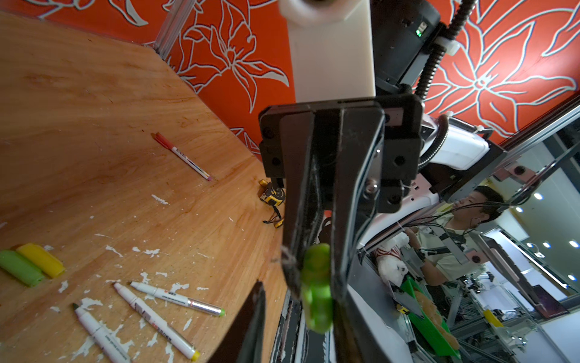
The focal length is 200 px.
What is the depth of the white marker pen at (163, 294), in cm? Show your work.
Physical size ≈ 13.3 cm
Edges: (130, 283), (224, 314)
Apparent size = √((224 − 130)² + (314 − 283)²) = 99 px
Distance from the camera = focal length × physical size / apparent size = 200 × 13.3 / 99 = 26.9 cm
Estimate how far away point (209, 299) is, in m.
0.31
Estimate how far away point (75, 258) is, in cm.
23.3
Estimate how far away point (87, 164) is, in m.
0.30
